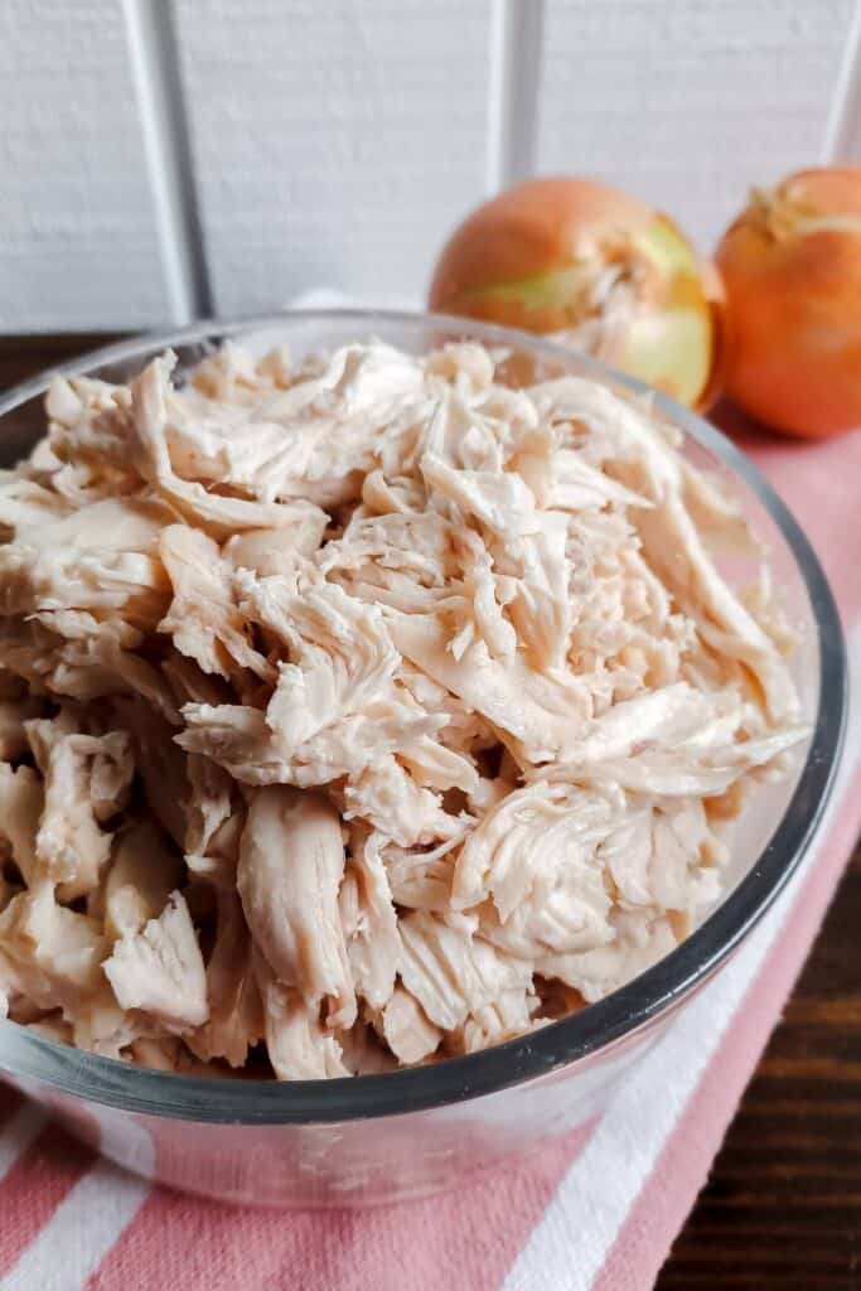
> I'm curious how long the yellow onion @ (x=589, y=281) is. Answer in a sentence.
I'd put the yellow onion @ (x=589, y=281) at 8.0 centimeters.
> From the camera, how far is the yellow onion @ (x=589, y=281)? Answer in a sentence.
I'd say 49.6 centimeters.
